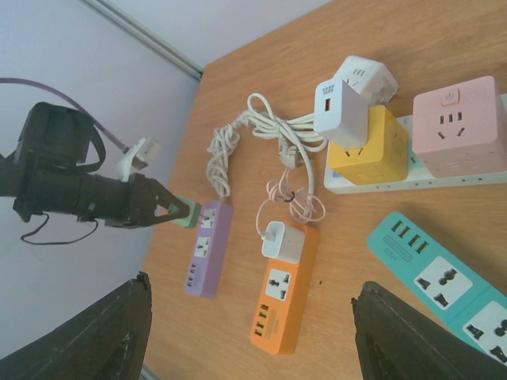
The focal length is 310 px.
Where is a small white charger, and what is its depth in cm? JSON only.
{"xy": [283, 241], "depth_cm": 35.5}
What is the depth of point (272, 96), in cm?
57.7
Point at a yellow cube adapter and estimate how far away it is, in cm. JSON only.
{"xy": [377, 162], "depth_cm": 28.7}
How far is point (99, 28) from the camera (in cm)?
70.2
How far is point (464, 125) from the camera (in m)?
0.241
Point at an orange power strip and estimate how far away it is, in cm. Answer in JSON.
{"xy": [282, 300], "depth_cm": 37.4}
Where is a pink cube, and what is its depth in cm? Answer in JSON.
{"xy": [460, 119], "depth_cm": 24.5}
